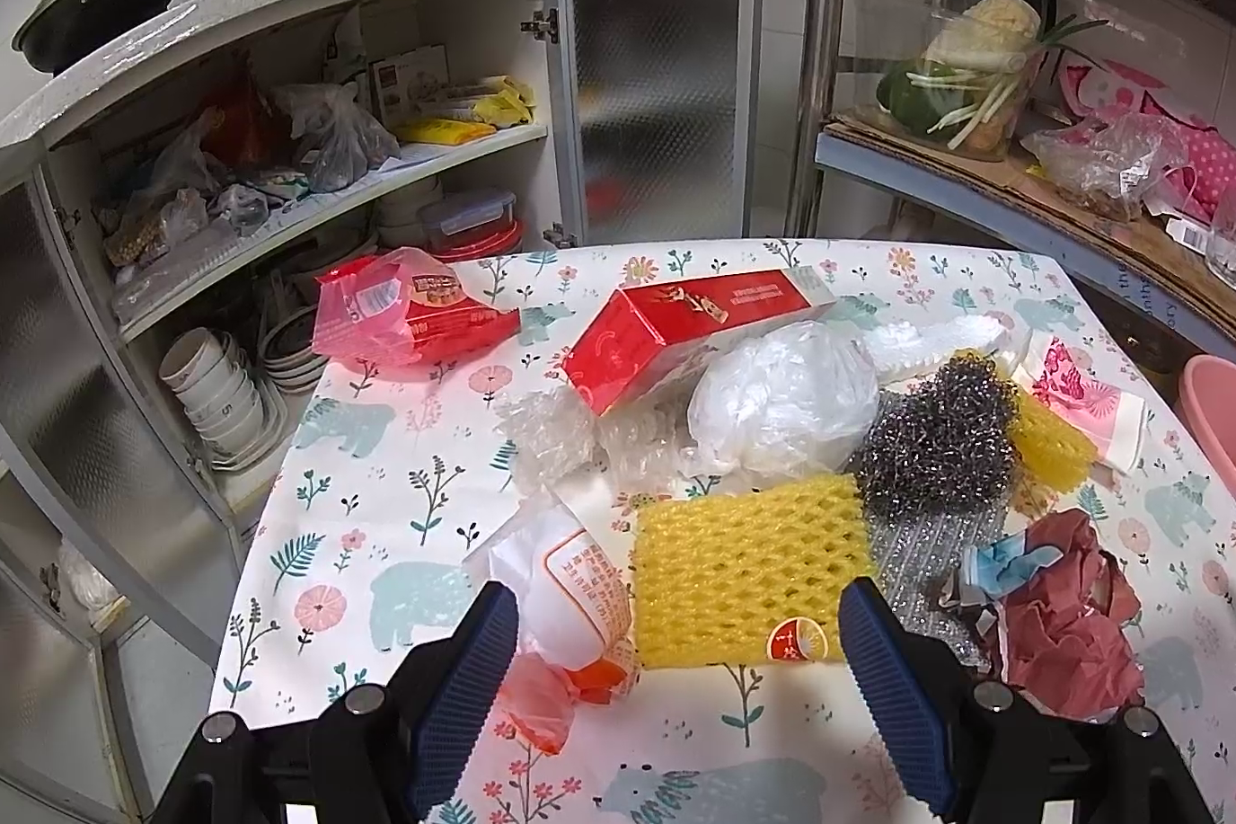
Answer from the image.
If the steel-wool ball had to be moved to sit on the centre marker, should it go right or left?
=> left
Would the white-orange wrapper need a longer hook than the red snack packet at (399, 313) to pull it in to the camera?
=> no
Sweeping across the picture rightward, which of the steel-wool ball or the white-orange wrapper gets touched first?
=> the white-orange wrapper
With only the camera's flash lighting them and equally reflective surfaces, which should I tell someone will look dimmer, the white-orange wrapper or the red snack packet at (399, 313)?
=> the red snack packet
